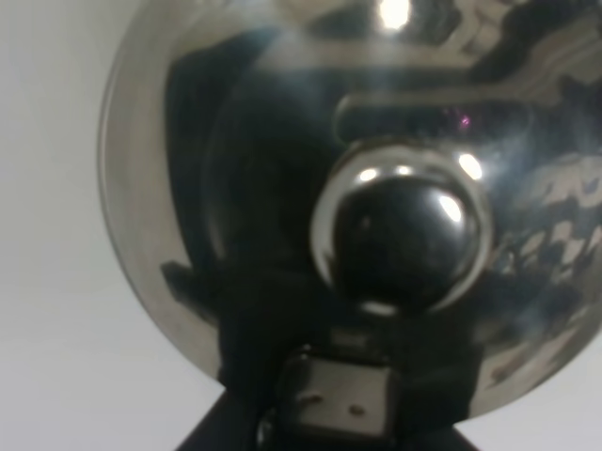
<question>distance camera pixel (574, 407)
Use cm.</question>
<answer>25.9</answer>
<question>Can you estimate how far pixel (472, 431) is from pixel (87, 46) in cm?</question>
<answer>27.0</answer>
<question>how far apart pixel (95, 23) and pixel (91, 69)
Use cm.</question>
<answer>2.0</answer>
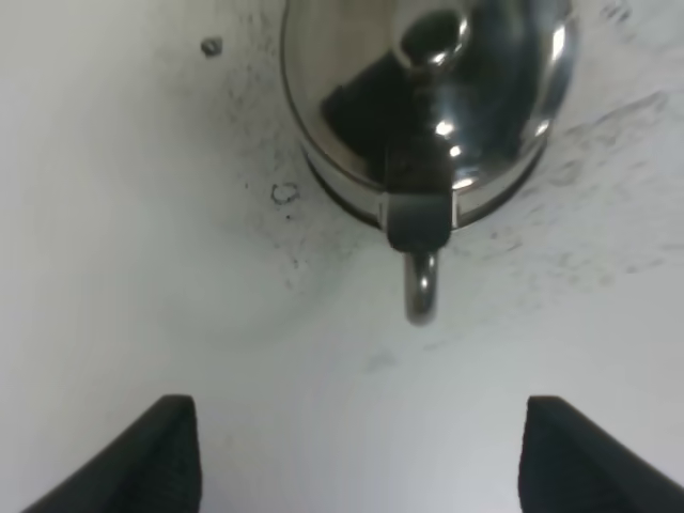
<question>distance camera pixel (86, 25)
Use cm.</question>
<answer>25.9</answer>
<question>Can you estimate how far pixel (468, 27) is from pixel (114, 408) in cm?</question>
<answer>21.3</answer>
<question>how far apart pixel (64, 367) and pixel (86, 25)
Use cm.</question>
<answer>13.9</answer>
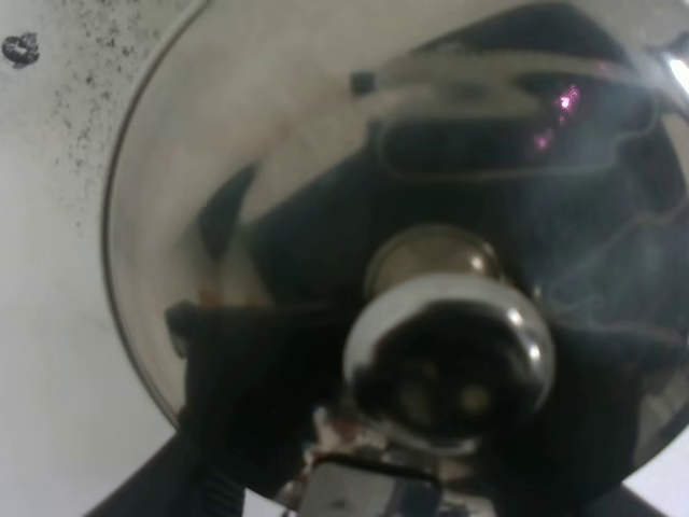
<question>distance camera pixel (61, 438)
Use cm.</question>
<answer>18.6</answer>
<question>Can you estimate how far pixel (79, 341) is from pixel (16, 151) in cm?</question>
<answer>5.1</answer>
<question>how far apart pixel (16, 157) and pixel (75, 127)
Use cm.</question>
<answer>1.7</answer>
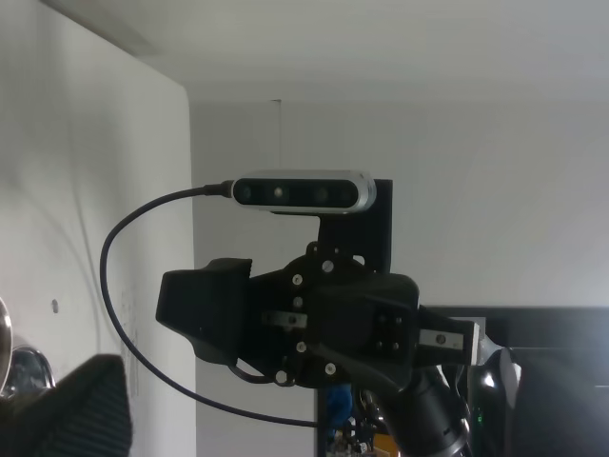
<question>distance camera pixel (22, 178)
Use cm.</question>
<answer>38.6</answer>
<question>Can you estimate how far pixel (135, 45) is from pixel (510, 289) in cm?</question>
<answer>108.2</answer>
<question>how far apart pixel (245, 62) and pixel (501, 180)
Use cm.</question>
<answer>76.2</answer>
